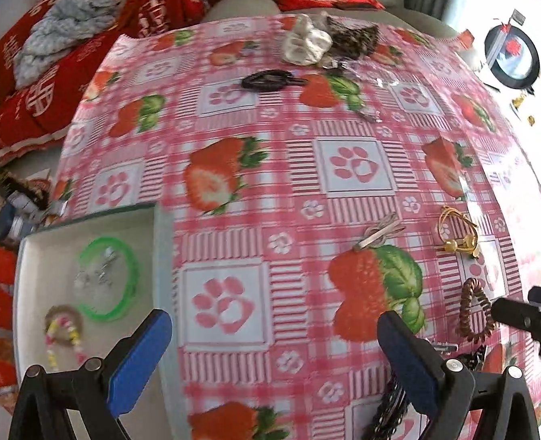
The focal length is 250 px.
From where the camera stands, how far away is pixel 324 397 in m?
0.150

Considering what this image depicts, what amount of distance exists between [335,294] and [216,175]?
0.495ft

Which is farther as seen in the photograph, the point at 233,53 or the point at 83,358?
the point at 233,53

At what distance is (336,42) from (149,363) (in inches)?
16.70

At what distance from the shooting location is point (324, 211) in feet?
0.694

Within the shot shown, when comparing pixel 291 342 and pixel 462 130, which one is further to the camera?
pixel 462 130

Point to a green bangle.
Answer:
[110,277]

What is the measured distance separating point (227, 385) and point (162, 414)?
0.213 feet

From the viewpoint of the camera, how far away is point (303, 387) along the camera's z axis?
155 mm

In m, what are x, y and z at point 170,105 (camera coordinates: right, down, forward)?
(-0.130, -0.152, 0.283)

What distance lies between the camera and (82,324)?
0.171 metres

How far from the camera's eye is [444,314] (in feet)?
0.549

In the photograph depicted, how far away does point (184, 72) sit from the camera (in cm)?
31.9

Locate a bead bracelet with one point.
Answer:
(64, 339)

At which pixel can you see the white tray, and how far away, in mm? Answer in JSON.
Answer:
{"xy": [163, 247], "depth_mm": 180}

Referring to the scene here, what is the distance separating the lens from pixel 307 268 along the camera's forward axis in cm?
19.2

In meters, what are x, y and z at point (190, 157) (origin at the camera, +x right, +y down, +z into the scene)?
(-0.083, -0.065, 0.243)

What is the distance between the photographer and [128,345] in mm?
72

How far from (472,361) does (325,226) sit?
189 mm
